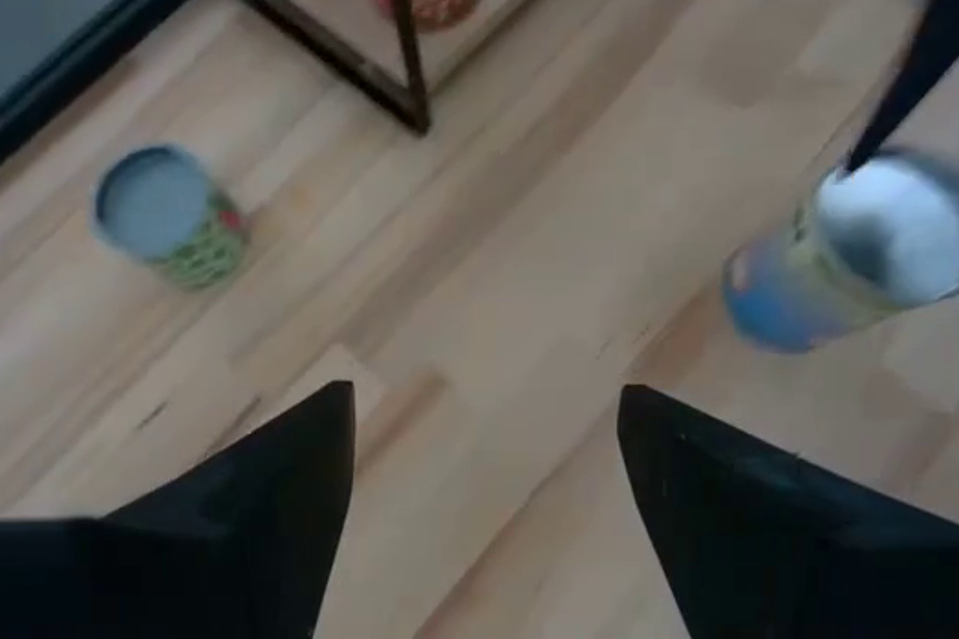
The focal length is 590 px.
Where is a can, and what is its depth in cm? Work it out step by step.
Pixel: (883, 248)
Endpoints: (828, 174), (883, 319)
Span in pixels = sqrt((883 - 828)^2 + (319 - 174)^2) = 155 px
Actual span: about 6.2 cm
Distance from the camera = focal length * actual span / span in pixels = 590 * 6.2 / 155 = 23.6 cm
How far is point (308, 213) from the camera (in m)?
0.362
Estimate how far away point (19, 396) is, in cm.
34.6
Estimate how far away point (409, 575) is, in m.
0.306
